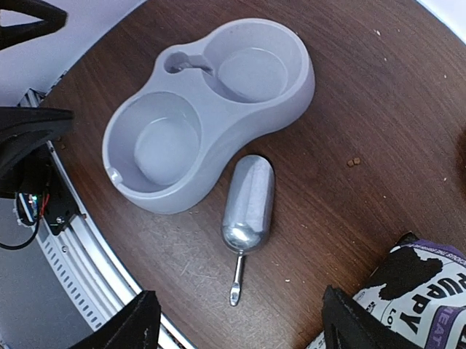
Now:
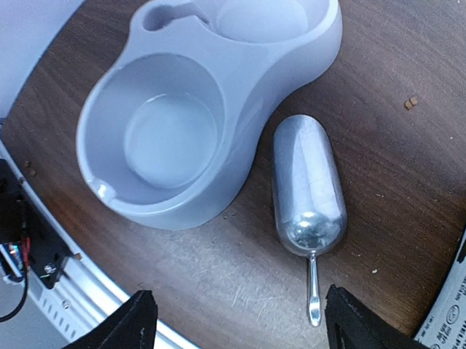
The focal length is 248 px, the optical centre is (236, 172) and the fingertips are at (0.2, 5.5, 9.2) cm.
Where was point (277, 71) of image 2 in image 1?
[246, 123]
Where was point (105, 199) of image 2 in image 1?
[114, 182]
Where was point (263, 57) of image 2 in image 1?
[236, 112]
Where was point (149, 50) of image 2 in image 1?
[163, 88]
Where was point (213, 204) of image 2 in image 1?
[183, 202]
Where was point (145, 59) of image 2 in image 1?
[160, 94]
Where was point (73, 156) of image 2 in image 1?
[96, 144]
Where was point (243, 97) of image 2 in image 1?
[215, 138]
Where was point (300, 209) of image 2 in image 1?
[235, 219]
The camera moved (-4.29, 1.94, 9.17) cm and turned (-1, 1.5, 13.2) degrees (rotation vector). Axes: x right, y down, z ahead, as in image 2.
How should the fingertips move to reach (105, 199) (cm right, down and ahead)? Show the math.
In image 1: (114, 182)
Lens distortion: too large to triangulate
Depth by eye ≈ 17.4 cm
Right of the camera ≈ -10.3 cm
Down from the camera ≈ 2.1 cm
From the fingertips = (right, down, depth) − fingertips = (-10.3, 2.1, 17.4) − (0.2, 5.5, 9.2) = (-10.5, -3.4, 8.2) cm
Between the fingers? no
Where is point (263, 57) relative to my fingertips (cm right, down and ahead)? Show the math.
In image 1: (236, 112)
Lens distortion: too large to triangulate
Depth by eye ≈ 16.7 cm
Right of the camera ≈ 1.9 cm
Down from the camera ≈ -8.4 cm
From the fingertips = (right, down, depth) − fingertips = (1.9, -8.4, 16.7) − (0.2, 5.5, 9.2) = (1.7, -13.9, 7.5) cm
Between the fingers? no
